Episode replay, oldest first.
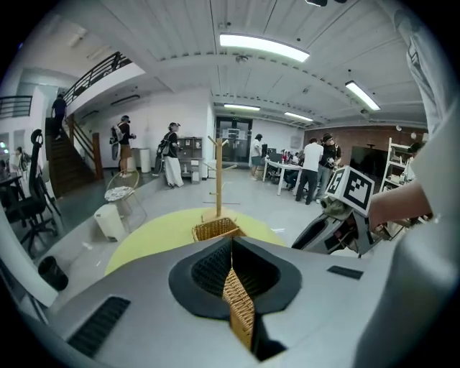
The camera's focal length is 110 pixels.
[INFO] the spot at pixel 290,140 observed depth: 5.03 m.
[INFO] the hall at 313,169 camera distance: 1.89 m.
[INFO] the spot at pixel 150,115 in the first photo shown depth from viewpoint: 2.60 m.
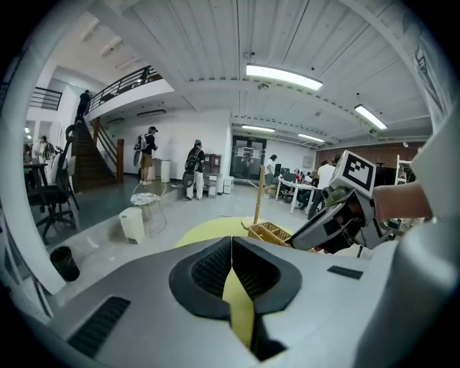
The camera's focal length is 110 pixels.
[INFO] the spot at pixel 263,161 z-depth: 4.97 m.
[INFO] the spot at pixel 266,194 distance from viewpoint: 3.91 m.
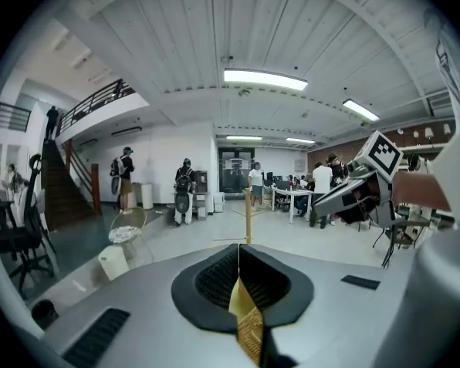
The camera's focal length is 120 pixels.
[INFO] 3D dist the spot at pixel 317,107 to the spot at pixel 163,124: 4.24 m.
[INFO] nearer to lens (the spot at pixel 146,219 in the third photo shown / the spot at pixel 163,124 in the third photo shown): The spot at pixel 146,219 in the third photo shown.
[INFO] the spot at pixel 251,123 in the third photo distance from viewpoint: 3.50 m.
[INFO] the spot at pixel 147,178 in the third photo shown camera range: 3.24 m.
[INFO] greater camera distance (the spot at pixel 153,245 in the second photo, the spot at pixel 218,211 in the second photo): The spot at pixel 218,211 in the second photo.
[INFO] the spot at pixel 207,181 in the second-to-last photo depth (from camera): 3.28 m.
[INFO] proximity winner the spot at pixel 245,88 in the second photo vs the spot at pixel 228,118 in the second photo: The spot at pixel 245,88 in the second photo.
